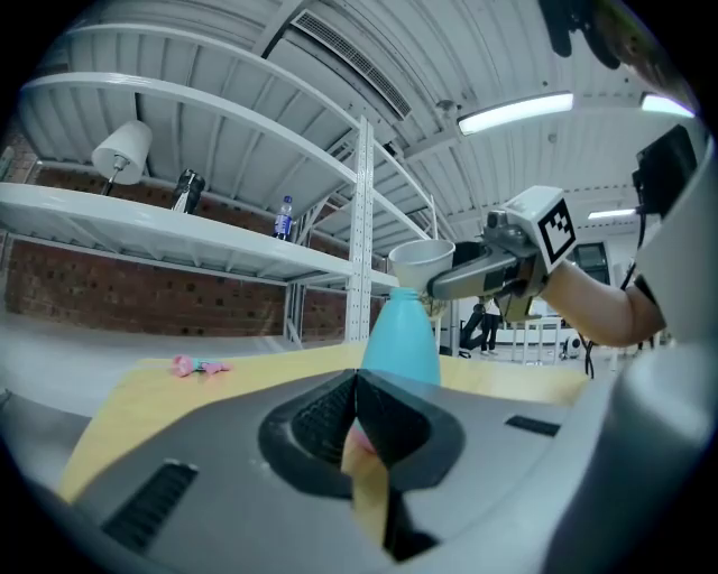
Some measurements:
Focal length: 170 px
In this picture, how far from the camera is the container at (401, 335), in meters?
0.13 m
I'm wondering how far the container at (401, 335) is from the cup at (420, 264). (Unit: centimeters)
7 cm
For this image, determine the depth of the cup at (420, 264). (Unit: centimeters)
16 cm
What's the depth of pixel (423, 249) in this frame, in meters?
0.21 m
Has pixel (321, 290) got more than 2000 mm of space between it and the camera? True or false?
False
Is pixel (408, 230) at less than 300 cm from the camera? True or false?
True
